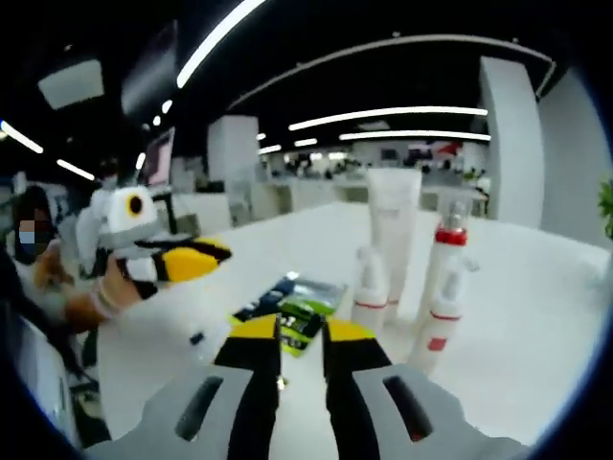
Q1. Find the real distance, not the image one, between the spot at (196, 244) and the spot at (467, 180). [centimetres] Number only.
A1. 480.4

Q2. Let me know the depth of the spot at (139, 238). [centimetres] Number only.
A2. 17.7

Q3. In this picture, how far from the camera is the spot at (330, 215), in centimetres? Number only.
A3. 84.7

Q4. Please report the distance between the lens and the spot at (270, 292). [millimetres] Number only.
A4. 321

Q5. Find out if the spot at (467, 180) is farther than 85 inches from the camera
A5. Yep

